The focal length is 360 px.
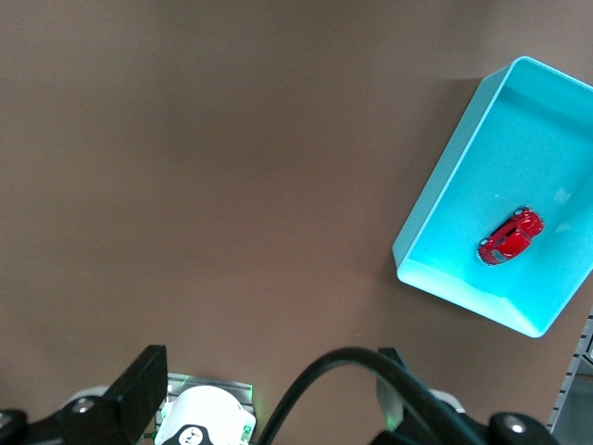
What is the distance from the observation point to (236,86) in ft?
1.56

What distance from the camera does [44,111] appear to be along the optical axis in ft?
1.63

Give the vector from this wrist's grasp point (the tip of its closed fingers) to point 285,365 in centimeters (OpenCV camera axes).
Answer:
(-1.2, 18.4, 45.1)

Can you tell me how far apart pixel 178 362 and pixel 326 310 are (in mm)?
278

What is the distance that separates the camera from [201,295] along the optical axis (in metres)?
0.58

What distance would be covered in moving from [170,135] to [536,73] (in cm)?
47.3

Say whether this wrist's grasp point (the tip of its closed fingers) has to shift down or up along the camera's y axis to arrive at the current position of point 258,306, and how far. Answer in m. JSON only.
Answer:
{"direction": "down", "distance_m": 0.074}

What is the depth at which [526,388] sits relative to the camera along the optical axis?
60.9 centimetres

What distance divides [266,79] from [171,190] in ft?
0.69

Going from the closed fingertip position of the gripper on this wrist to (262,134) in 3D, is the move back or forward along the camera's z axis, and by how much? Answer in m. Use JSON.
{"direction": "forward", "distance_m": 0.332}

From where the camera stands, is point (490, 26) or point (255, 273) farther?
point (255, 273)

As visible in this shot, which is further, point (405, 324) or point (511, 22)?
point (405, 324)

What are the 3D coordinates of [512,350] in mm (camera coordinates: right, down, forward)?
(354, 210, 588)

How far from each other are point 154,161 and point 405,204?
1.207ft

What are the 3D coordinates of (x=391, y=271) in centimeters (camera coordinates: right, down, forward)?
(14.3, 7.3, 55.4)

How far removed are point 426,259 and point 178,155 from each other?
40.1 cm

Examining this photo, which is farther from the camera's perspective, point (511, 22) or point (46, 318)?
point (46, 318)

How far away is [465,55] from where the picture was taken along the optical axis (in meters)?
0.45

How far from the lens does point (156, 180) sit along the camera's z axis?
1.713ft

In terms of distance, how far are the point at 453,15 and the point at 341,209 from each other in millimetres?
285

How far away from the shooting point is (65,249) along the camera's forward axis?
56.6 cm

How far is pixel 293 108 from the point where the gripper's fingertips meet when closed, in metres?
0.39

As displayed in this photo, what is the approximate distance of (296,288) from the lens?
56.9cm

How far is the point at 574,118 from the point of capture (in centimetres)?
48.1

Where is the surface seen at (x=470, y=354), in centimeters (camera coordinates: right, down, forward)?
(28.5, 21.7, 59.2)
